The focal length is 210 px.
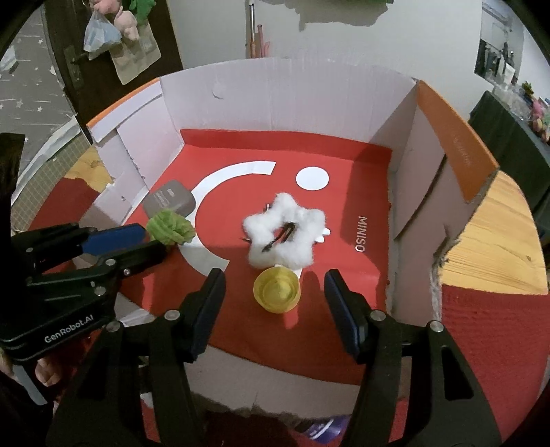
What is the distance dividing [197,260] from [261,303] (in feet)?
0.219

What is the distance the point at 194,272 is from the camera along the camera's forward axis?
0.157 meters

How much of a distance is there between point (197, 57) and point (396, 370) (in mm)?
1557

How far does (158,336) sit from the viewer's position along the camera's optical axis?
0.201 feet

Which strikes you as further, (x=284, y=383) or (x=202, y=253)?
(x=202, y=253)

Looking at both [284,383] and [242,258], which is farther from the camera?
[242,258]

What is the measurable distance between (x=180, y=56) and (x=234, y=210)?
1510 millimetres

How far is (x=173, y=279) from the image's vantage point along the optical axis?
0.154 metres

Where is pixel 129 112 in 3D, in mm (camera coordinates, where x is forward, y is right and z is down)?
(163, -152, -113)

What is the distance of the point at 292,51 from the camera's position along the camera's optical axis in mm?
836

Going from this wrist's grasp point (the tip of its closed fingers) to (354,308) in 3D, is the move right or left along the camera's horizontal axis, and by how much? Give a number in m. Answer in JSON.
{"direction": "right", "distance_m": 0.033}

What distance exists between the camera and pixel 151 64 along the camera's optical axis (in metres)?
0.858

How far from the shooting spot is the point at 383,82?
0.438ft

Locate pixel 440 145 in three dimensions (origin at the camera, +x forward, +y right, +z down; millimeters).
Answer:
(93, 100, -45)

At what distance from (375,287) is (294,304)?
0.200 feet

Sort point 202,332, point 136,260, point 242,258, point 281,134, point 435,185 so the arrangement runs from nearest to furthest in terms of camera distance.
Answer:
1. point 202,332
2. point 435,185
3. point 136,260
4. point 242,258
5. point 281,134

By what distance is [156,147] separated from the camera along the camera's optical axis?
218 millimetres

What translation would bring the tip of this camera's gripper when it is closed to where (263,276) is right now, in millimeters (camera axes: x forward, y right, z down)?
(10, -8, 1)

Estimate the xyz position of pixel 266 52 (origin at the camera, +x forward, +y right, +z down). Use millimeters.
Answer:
(878, -38, -900)

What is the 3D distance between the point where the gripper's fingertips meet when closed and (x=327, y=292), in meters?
0.035

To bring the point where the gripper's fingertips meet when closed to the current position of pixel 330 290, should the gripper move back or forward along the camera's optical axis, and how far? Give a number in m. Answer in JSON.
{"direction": "back", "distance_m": 0.027}

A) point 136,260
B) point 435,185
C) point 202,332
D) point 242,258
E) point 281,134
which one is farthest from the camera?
point 281,134

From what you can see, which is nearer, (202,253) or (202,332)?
(202,332)

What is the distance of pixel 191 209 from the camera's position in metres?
0.190

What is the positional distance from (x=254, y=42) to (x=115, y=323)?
122.6cm

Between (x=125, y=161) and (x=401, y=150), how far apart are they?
28.7 centimetres

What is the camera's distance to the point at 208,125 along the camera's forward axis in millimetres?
230
